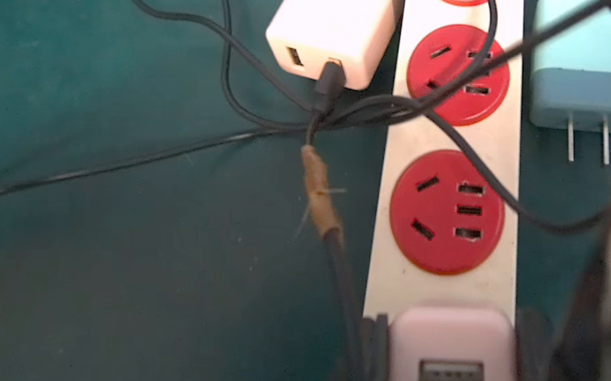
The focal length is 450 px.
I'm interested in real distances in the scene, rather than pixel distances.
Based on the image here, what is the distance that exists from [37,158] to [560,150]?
0.226 meters

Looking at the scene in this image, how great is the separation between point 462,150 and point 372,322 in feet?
0.251

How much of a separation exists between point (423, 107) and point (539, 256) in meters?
0.068

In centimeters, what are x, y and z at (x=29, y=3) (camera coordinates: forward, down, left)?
(26.2, -9.2, 13.4)

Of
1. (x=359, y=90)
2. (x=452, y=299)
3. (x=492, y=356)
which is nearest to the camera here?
(x=492, y=356)

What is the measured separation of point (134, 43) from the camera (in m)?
0.237

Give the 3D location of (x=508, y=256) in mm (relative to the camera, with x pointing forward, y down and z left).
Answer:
(141, 21, -66)

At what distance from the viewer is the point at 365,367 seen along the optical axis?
3.47 inches

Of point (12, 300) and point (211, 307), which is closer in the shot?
point (211, 307)

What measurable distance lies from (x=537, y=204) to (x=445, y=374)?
0.104 m

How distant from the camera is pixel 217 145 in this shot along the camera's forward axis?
0.694 ft

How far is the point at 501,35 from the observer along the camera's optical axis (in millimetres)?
152

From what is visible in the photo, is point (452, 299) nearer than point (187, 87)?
Yes

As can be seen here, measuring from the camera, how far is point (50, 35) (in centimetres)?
25.4

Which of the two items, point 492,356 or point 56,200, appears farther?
point 56,200

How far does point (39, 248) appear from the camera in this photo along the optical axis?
0.229 metres

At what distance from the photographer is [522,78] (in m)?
0.164

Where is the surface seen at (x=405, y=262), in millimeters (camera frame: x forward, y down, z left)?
(151, 22, -34)

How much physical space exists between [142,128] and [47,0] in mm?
93

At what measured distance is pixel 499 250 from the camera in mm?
142

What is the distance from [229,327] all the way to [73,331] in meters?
0.061

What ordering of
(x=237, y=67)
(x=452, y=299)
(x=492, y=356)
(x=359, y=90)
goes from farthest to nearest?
1. (x=237, y=67)
2. (x=359, y=90)
3. (x=452, y=299)
4. (x=492, y=356)

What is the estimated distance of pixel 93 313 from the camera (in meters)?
0.215
